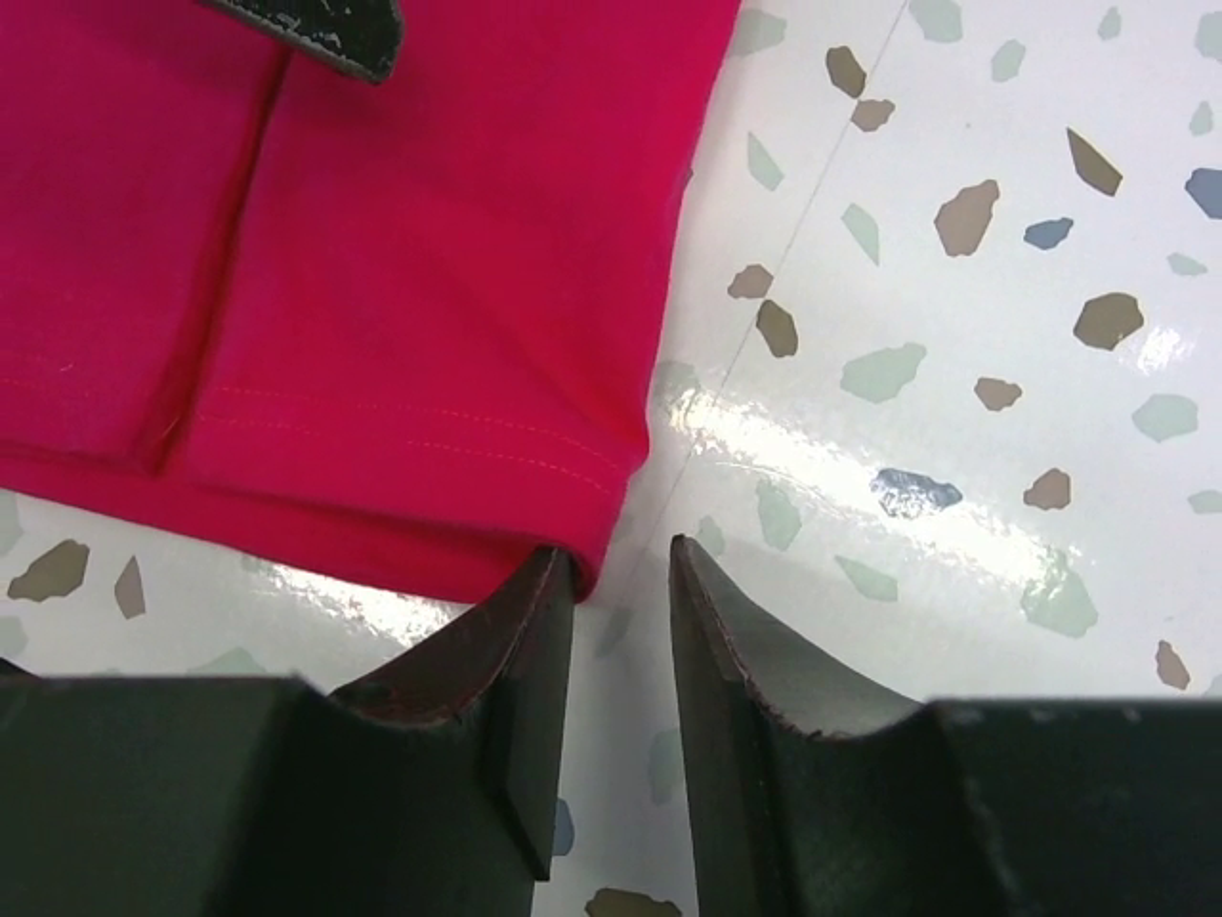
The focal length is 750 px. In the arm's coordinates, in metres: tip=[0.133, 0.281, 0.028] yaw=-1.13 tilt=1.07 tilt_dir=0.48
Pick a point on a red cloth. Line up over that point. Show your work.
Red cloth: at (329, 323)
Going straight down, the gripper lands at: (625, 566)
Error right in the picture: about -0.066 m
Error up in the picture: about 0.053 m
Picture right, in the arm's axes = (cos(yaw), sin(yaw)) = (cos(-1.13), sin(-1.13)) = (0.427, -0.904)
Picture up, in the arm's axes = (-sin(yaw), cos(yaw)) = (0.904, 0.427)
Move = error right * picture right + error up * picture up = -0.066 * (0.427, -0.904) + 0.053 * (0.904, 0.427) = (0.020, 0.082) m
New position = tip + move = (0.133, 0.281) + (0.020, 0.082) = (0.153, 0.363) m
Length of the move = sqrt(0.020^2 + 0.082^2) = 0.084 m
Already lined up (within 0.02 m)? 0.084 >= 0.02, so no
